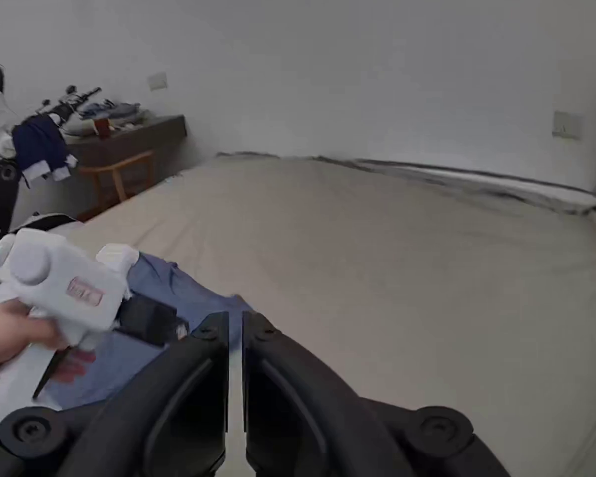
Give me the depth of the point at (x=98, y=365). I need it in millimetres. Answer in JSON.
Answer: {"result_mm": 377}
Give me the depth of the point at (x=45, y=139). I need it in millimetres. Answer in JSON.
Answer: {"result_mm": 807}
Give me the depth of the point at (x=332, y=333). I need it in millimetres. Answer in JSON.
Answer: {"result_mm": 469}
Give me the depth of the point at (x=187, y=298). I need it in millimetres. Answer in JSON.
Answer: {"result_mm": 532}
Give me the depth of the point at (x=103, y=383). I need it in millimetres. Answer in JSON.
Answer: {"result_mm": 349}
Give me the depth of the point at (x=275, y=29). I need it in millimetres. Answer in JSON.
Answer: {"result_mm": 1047}
